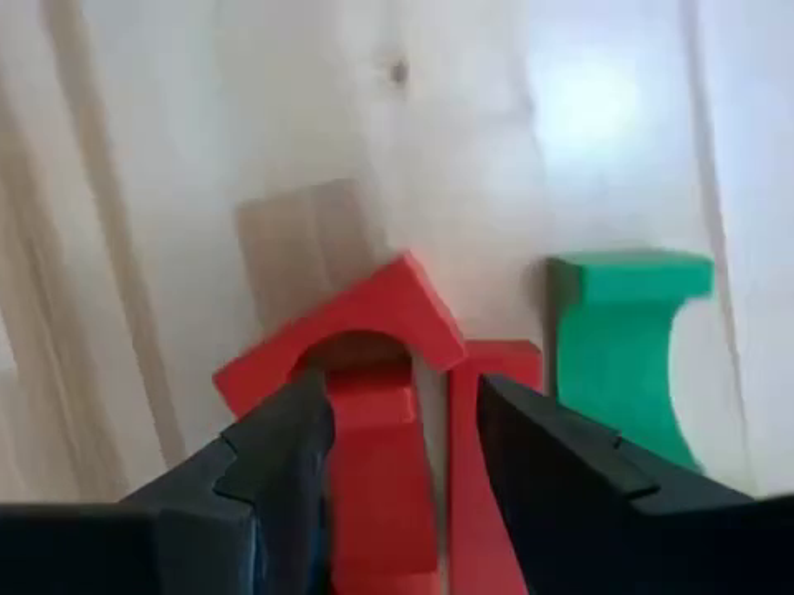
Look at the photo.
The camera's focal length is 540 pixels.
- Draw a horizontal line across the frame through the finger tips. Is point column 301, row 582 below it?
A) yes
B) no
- A) yes
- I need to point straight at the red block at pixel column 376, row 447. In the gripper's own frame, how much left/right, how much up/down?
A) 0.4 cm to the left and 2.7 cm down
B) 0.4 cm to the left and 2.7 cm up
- A) 0.4 cm to the left and 2.7 cm down
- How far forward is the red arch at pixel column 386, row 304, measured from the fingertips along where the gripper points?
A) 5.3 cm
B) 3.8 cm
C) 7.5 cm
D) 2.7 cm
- D) 2.7 cm
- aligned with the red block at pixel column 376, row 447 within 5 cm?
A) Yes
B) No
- A) Yes
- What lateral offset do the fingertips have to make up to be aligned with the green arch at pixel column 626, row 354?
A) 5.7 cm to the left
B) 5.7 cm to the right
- B) 5.7 cm to the right
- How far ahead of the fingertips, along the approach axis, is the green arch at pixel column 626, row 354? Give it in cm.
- 2.3 cm.
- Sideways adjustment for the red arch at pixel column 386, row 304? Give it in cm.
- 0.2 cm to the left.
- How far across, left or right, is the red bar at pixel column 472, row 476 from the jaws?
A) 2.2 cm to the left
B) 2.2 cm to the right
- B) 2.2 cm to the right
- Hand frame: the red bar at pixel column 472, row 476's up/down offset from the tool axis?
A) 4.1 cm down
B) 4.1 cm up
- A) 4.1 cm down
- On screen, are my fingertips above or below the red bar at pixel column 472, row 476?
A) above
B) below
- A) above
